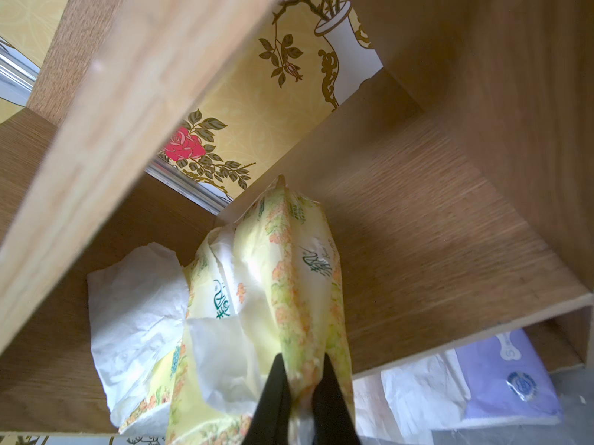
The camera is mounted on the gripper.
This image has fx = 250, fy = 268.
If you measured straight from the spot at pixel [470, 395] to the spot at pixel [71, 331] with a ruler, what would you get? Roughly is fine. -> 0.31 metres
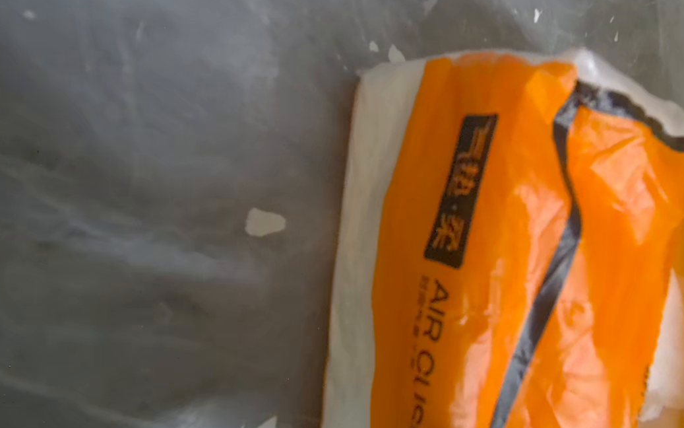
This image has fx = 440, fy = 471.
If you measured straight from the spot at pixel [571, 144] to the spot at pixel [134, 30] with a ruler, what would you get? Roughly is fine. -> 0.09 metres
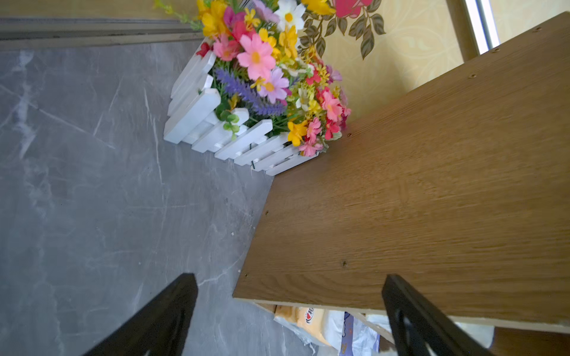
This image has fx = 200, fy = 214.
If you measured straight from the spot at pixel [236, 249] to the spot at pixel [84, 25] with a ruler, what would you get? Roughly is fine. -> 0.36 metres
